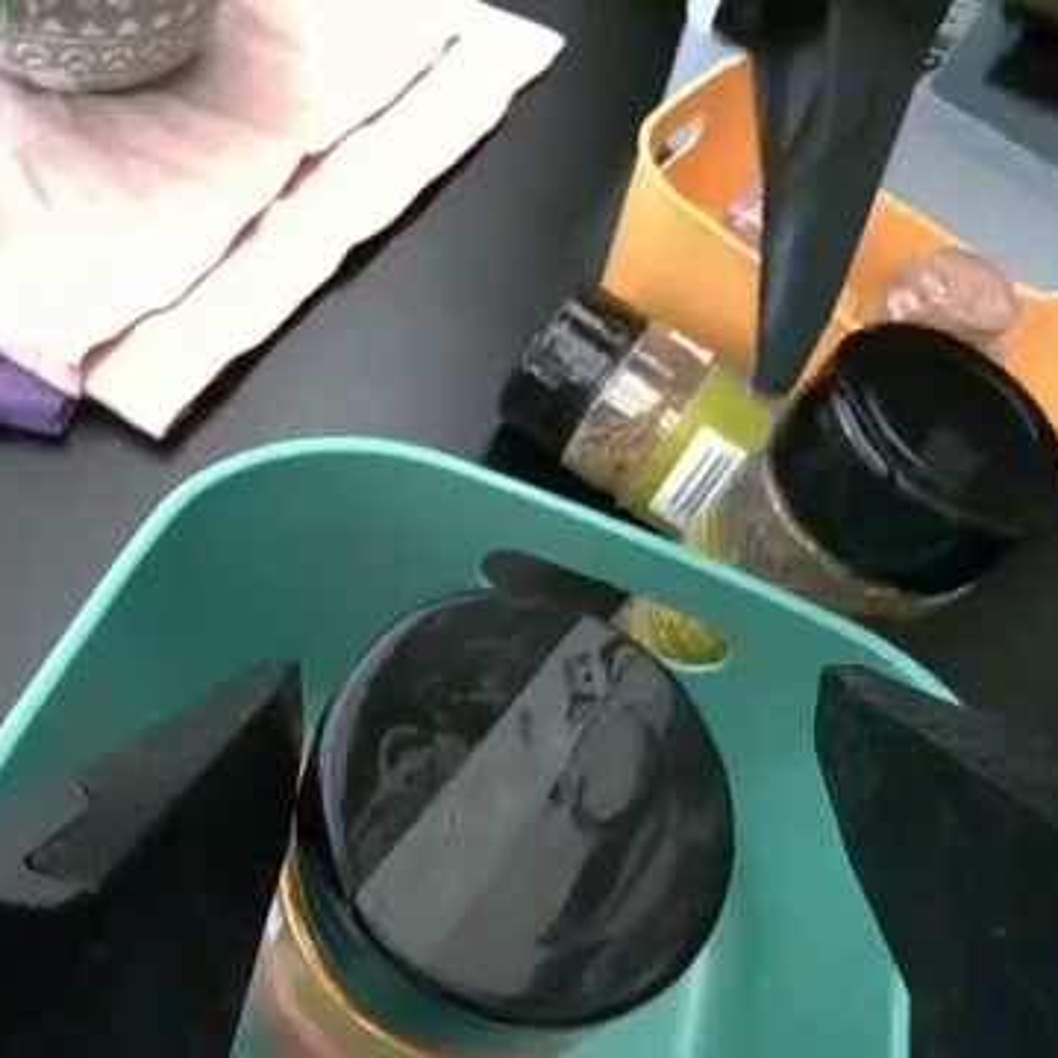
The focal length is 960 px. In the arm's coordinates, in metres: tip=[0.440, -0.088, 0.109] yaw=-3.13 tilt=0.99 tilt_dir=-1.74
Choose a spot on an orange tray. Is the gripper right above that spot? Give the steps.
Orange tray: at (680, 268)
Going straight down, the gripper lands at: (537, 705)
Offset right in the picture ≈ 0.068 m
Offset up in the picture ≈ 0.160 m
Picture right, in the arm's axes = (cos(yaw), sin(yaw)) = (cos(-3.13), sin(-3.13)) = (-1.000, -0.012)
Picture up, in the arm's axes = (-sin(yaw), cos(yaw)) = (0.012, -1.000)
Move = offset right × picture right + offset up × picture up = 0.068 × (-1.000, -0.012) + 0.160 × (0.012, -1.000) = (-0.066, -0.161) m
Target = tip + move = (0.440, -0.088) + (-0.066, -0.161) = (0.374, -0.249) m
Length of the move = √((-0.066)² + (-0.161)²) = 0.174 m
Lined up (within 0.02 m)? 0.174 ≥ 0.02, so no
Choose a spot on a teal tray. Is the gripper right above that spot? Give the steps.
Teal tray: at (318, 533)
Going straight down, the gripper lands at: (537, 705)
Offset right in the picture ≈ -0.022 m
Offset up in the picture ≈ 0.048 m
Picture right, in the arm's axes = (cos(yaw), sin(yaw)) = (cos(-3.13), sin(-3.13)) = (-1.000, -0.012)
Picture up, in the arm's axes = (-sin(yaw), cos(yaw)) = (0.012, -1.000)
Move = offset right × picture right + offset up × picture up = -0.022 × (-1.000, -0.012) + 0.048 × (0.012, -1.000) = (0.023, -0.048) m
Target = tip + move = (0.440, -0.088) + (0.023, -0.048) = (0.463, -0.136) m
Length of the move = √(0.023² + (-0.048)²) = 0.053 m
Lined up (within 0.02 m)? 0.053 ≥ 0.02, so no
